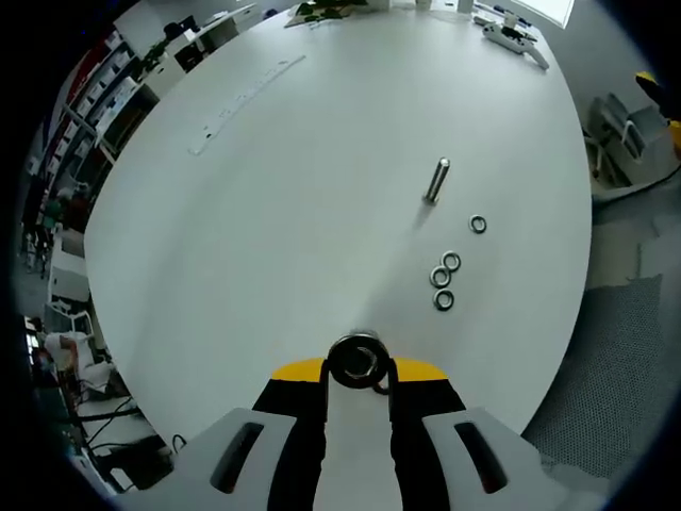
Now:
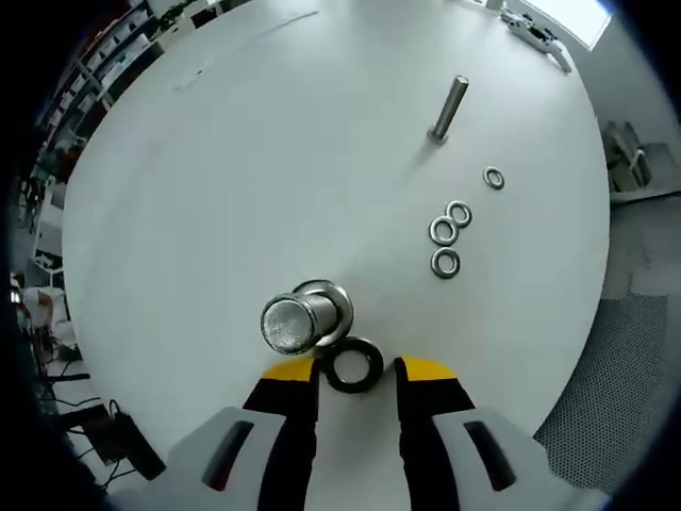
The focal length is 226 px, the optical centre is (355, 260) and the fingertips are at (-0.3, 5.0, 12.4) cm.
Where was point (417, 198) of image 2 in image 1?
[418, 255]
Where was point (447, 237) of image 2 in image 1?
[443, 281]
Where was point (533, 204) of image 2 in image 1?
[513, 238]
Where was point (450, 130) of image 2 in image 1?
[440, 193]
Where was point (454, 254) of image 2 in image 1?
[449, 293]
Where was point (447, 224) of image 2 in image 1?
[442, 271]
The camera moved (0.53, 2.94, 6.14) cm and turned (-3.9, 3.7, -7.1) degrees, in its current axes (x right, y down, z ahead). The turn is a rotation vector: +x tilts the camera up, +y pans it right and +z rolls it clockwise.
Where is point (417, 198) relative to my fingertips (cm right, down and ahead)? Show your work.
Same point in image 1: (418, 255)
Lens distortion: too large to triangulate
Depth by eye ≈ 14.1 cm
Right of the camera ≈ 4.1 cm
Down from the camera ≈ -4.1 cm
From the fingertips = (right, down, depth) - fingertips = (4.1, -4.1, 14.1) - (-0.3, 5.0, 12.4) = (4.4, -9.1, 1.7) cm
If I closed now, would that point be between the fingertips? no
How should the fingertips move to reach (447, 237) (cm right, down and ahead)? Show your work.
Same point in image 1: (443, 281)
Lens distortion: too large to triangulate
Depth by eye ≈ 13.5 cm
Right of the camera ≈ 5.9 cm
Down from the camera ≈ -1.4 cm
From the fingertips = (right, down, depth) - fingertips = (5.9, -1.4, 13.5) - (-0.3, 5.0, 12.4) = (6.2, -6.4, 1.1) cm
If I closed now, would that point be between the fingertips? no
